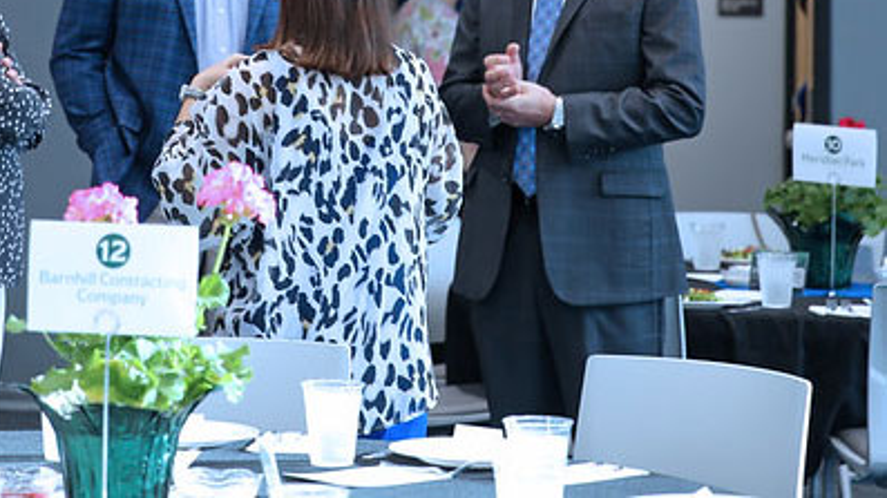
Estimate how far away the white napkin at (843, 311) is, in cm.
728.7
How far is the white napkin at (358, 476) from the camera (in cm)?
399.4
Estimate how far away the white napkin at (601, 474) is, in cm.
407.7
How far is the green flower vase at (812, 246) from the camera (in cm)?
789.3
